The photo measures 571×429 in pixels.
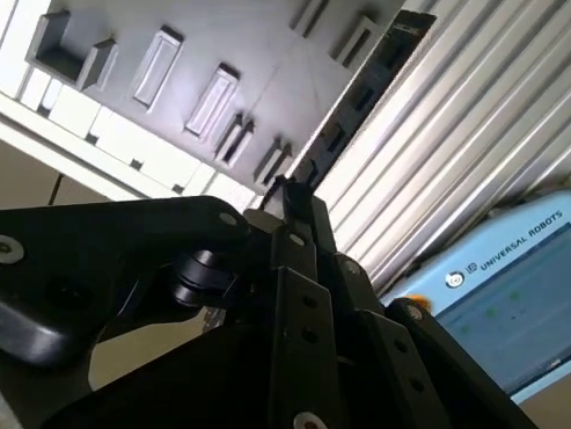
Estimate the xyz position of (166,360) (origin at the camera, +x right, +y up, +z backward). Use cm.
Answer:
(-1.9, -2.4, -7.4)

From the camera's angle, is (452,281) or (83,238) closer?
(83,238)

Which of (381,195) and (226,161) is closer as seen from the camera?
(226,161)

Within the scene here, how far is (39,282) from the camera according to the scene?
69mm

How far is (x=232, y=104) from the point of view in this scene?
35.6 cm

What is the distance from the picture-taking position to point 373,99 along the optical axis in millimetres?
152

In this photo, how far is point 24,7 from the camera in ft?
1.06

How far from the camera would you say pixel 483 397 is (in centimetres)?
9.2

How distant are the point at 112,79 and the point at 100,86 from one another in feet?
0.04

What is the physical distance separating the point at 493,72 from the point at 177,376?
0.37 m

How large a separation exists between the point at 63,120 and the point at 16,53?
2.14 inches

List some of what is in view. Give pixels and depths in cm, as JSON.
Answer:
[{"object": "light-blue teach pendant", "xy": [537, 291], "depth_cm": 42.6}]

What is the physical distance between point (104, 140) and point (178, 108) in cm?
6.9

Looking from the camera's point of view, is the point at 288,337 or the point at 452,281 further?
the point at 452,281

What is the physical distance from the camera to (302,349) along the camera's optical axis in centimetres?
7.8

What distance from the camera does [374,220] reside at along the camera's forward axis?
418 millimetres

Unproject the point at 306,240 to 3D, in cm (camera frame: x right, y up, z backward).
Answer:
(0.6, -0.7, -12.4)

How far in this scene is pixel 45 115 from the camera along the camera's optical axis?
0.36 metres
